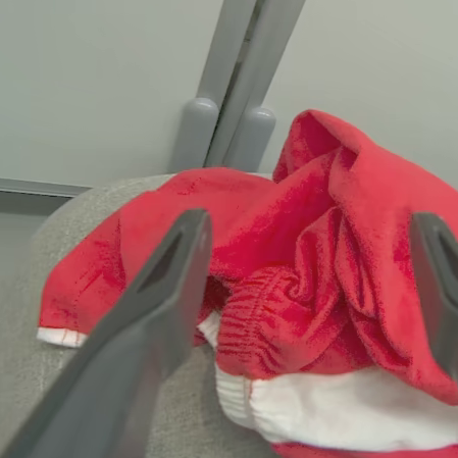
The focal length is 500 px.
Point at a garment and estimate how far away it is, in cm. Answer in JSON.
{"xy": [329, 377], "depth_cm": 16.7}
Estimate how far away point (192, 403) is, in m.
0.195
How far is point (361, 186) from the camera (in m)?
0.173
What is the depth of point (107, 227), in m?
0.241
